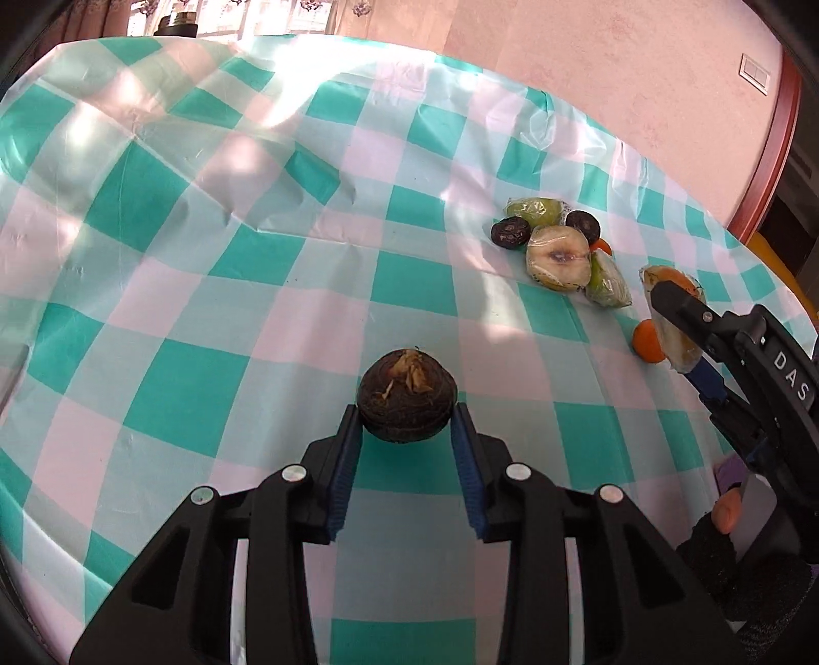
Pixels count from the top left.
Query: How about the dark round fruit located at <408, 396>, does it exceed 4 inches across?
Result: No
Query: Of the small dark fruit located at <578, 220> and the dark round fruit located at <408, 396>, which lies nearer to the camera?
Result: The dark round fruit
